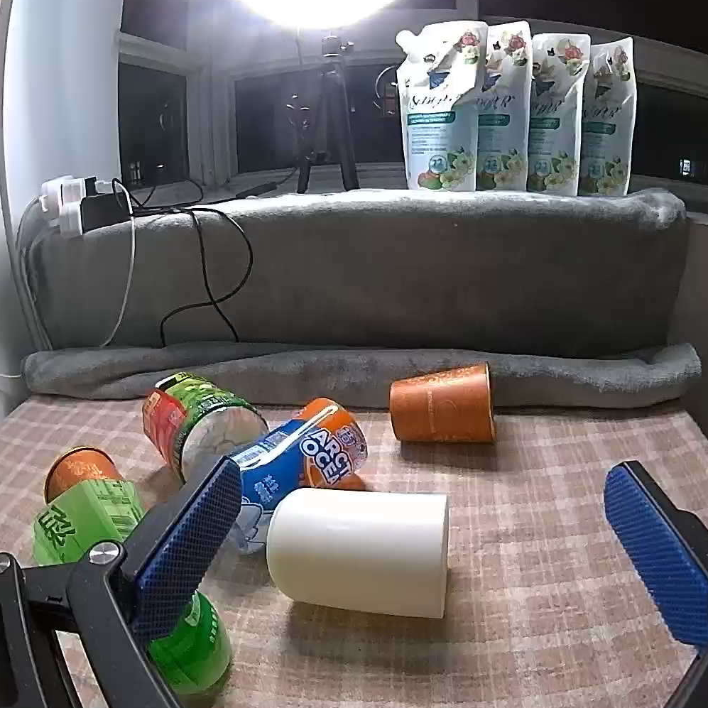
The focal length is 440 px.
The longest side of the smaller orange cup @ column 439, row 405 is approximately 8.4 centimetres.
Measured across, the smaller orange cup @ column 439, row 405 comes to 5.8 centimetres.
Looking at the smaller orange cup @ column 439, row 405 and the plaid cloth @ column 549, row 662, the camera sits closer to the plaid cloth.
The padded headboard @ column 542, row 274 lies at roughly 42.6 centimetres from the camera.
